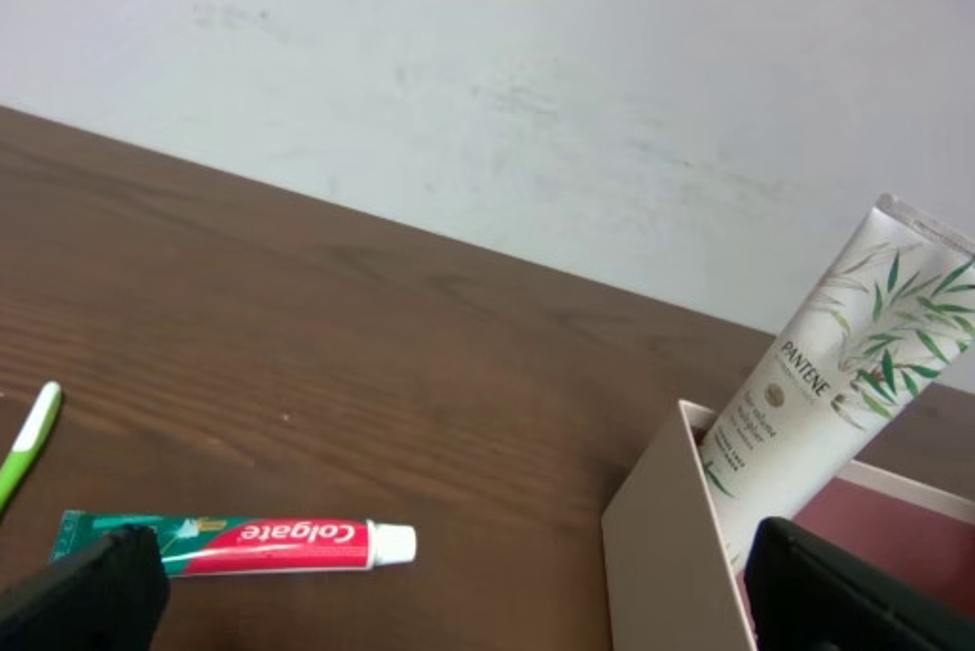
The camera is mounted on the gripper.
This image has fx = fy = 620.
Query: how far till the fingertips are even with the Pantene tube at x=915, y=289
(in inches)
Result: about 5.0 inches
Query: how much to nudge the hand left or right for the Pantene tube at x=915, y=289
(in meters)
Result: 0.166 meters right
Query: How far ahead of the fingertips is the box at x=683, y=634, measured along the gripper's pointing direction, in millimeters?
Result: about 94 millimeters
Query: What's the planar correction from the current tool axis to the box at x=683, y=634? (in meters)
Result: 0.096 meters right, 0.139 meters down
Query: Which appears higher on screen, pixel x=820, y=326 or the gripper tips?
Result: pixel x=820, y=326
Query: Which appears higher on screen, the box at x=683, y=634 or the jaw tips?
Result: the jaw tips
